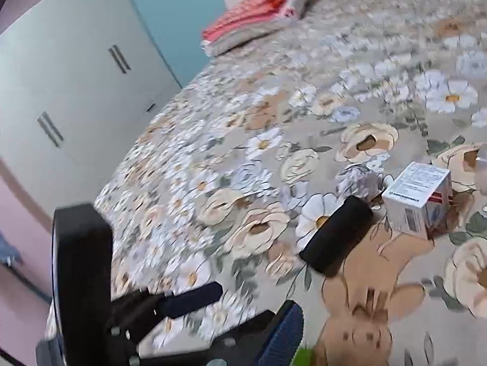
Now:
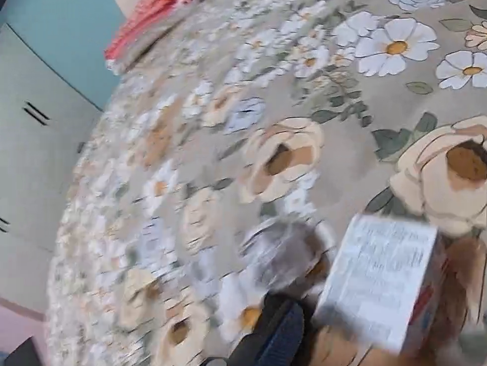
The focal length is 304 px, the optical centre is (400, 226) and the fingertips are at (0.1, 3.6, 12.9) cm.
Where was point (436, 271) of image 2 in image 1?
[445, 192]
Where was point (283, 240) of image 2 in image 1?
[366, 173]
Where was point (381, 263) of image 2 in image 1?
[421, 179]
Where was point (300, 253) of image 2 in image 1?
[374, 182]
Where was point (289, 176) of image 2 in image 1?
[371, 153]
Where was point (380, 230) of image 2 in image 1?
[423, 167]
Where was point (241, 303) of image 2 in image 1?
[320, 212]
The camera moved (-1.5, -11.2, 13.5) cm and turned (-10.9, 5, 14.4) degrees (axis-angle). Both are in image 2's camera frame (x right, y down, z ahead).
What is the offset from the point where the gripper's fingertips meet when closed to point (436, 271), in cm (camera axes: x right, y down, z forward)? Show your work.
Match in image 1: (445, 192)
Lens distortion: small
Corrected for the turn = (445, 192) rotated by (10.9, -5, -14.4) degrees = (402, 125)
Parallax in y = 125 - 271 = -146 px
Pixels from centre = 125 - 226 = -101 px
Depth = (focal length × move down - pixels from centre × move ahead) / parallax = (304 × (-11.2) - (-101) × 13.5) / (-146) = (-3404.8 - (-1363.5)) / (-146) = -2041.3 / (-146) = 14.0 cm
Right of the camera = (x - centre x) × depth / focal length = (436 - 400) × 14.0 / 304 = 1.7 cm
Down from the camera = (y - centre y) × depth / focal length = (271 - 226) × 14.0 / 304 = 2.1 cm
Offset = (right, down, depth) - fingertips = (1.7, 2.1, 14.0) - (0.1, 3.6, 12.9) = (1.6, -1.5, 1.1) cm
Between the fingers? maybe
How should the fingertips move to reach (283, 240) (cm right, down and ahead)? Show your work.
Match in image 1: (366, 173)
Lens distortion: small
Corrected for the turn = (366, 173) rotated by (10.9, -5, -14.4) degrees = (316, 124)
Parallax in y = 124 - 240 = -116 px
Pixels from centre = 124 - 226 = -102 px
Depth = (focal length × move down - pixels from centre × move ahead) / parallax = (304 × (-11.2) - (-102) × 13.5) / (-116) = (-3404.8 - (-1377)) / (-116) = -2027.8 / (-116) = 17.5 cm
Right of the camera ≈ -7.1 cm
Down from the camera ≈ 0.9 cm
Offset = (right, down, depth) - fingertips = (-7.1, 0.9, 17.5) - (0.1, 3.6, 12.9) = (-7.2, -2.7, 4.6) cm
Between the fingers? no
